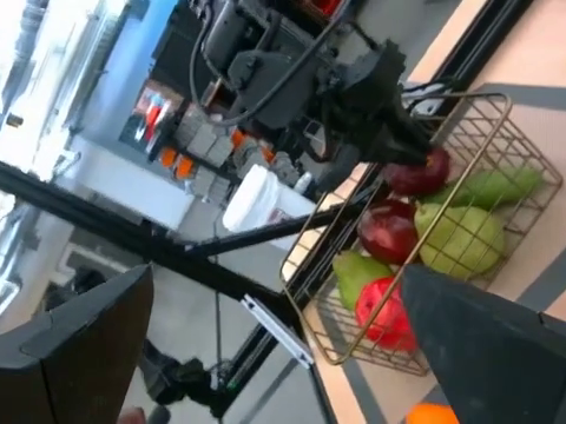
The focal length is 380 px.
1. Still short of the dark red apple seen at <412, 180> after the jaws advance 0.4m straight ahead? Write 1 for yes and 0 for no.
0
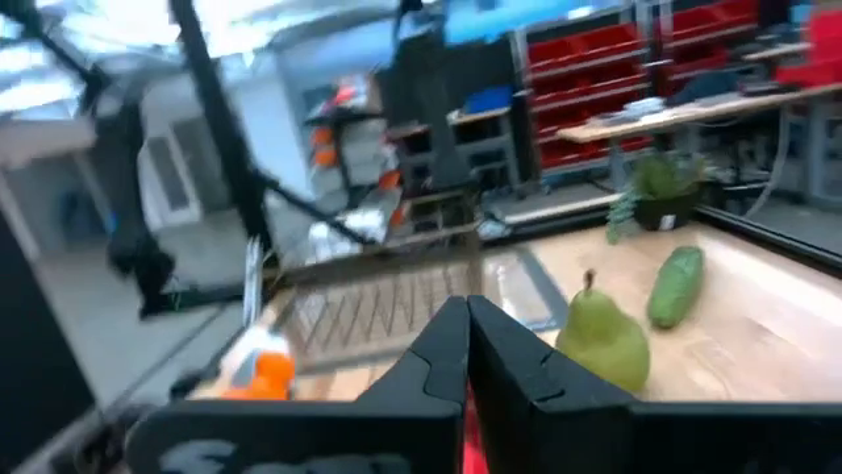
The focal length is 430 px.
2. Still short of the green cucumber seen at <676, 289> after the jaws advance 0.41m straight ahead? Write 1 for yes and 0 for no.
0
